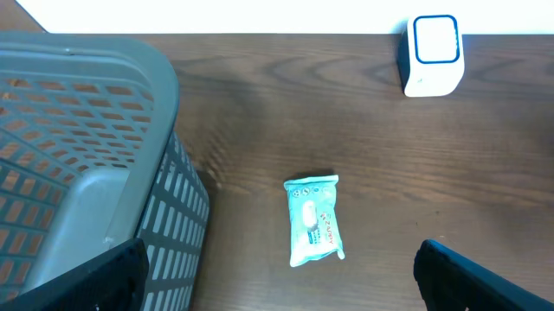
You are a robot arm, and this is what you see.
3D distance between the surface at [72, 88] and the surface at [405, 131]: 47.4cm
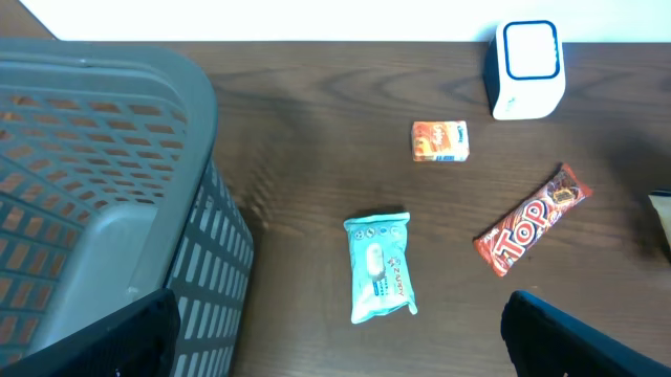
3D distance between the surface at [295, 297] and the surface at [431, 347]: 17.3cm
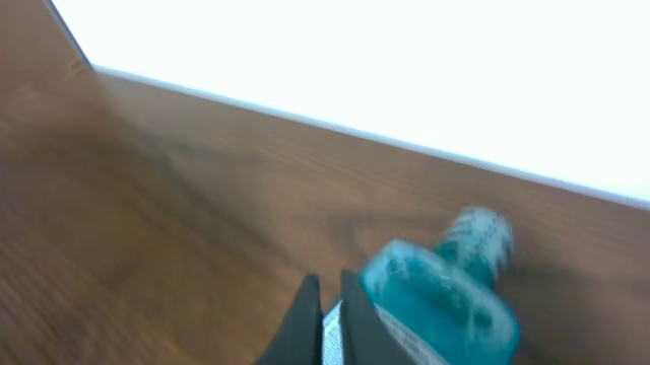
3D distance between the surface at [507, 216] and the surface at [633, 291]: 7.0cm
